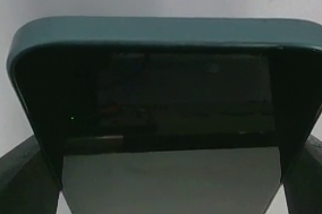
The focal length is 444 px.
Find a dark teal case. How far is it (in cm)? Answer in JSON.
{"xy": [174, 81], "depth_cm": 9.4}
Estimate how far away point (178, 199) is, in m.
0.149
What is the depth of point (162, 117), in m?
0.106
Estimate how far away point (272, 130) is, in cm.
11.3
